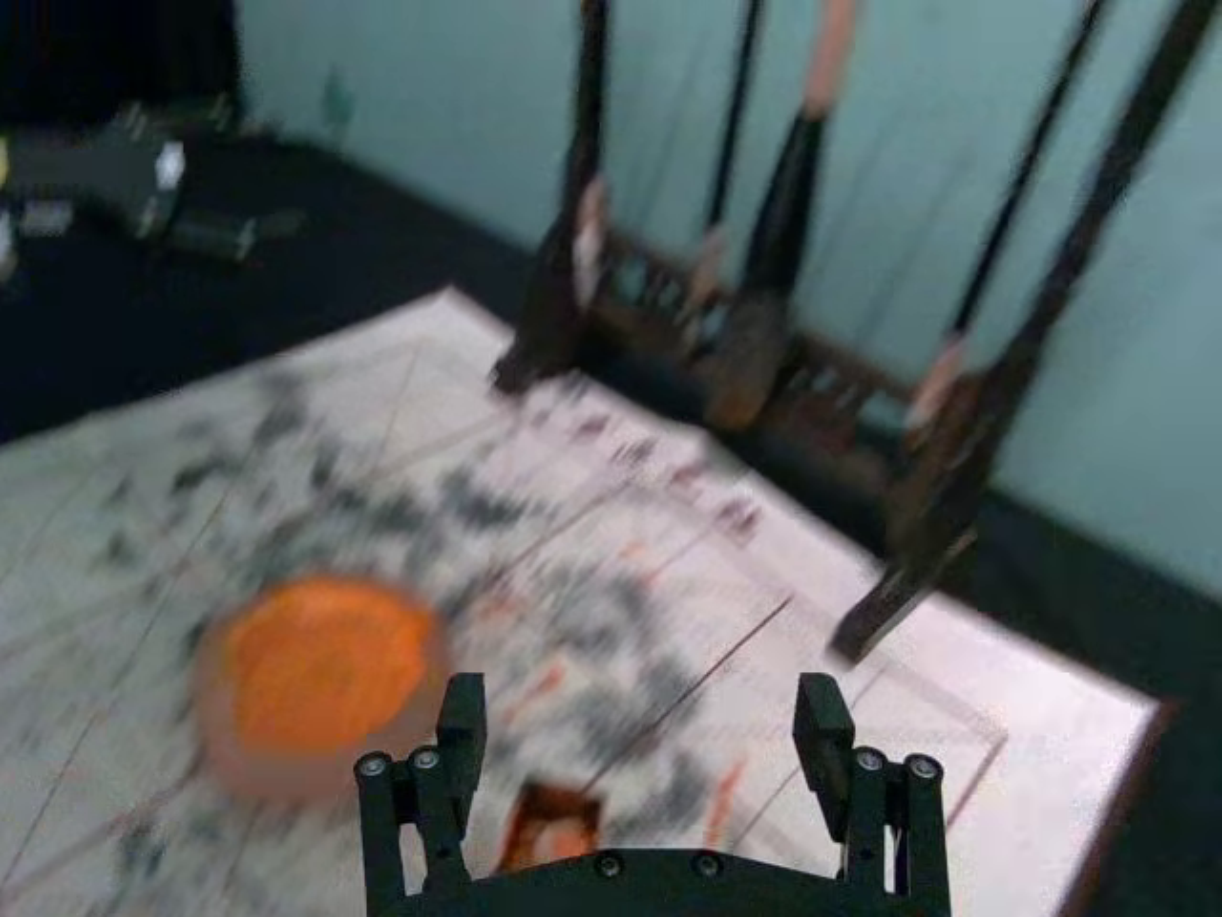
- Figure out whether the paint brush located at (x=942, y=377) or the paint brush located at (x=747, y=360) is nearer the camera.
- The paint brush located at (x=942, y=377)
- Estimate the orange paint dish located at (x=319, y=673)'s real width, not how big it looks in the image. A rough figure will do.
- 9 cm
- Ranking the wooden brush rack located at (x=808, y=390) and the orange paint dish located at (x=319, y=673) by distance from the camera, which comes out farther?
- The wooden brush rack
